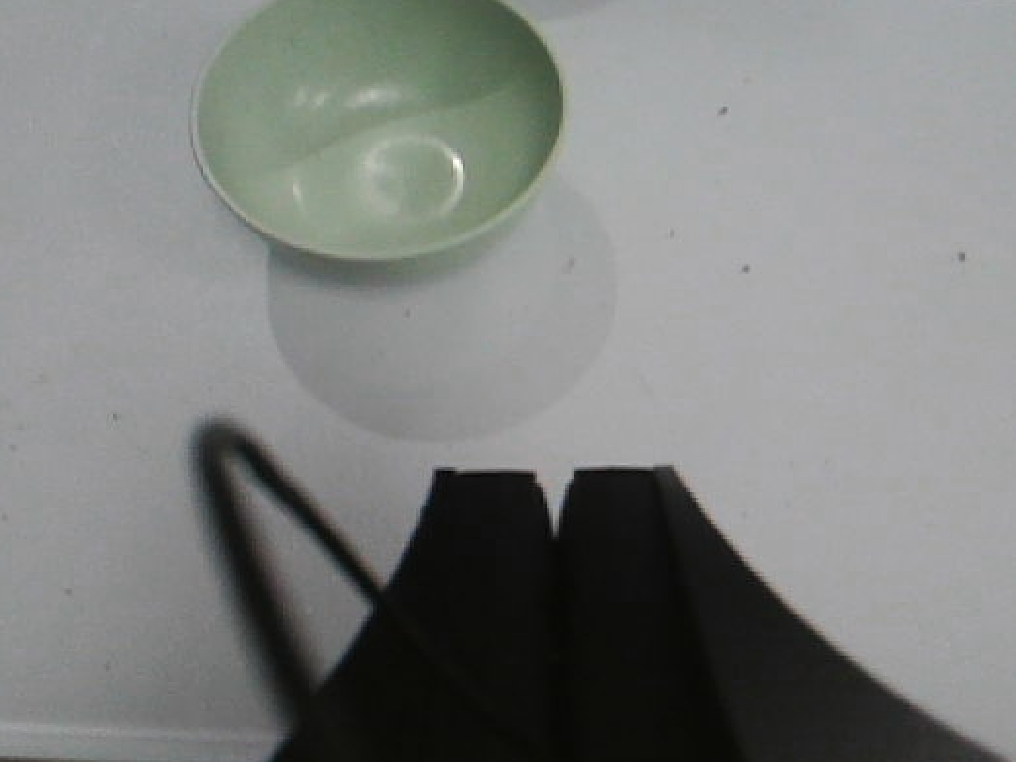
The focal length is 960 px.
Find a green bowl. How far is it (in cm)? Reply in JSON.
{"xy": [376, 118], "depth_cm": 41.4}
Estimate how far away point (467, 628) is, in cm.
8.4
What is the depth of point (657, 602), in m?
0.090
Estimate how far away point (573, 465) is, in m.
0.342
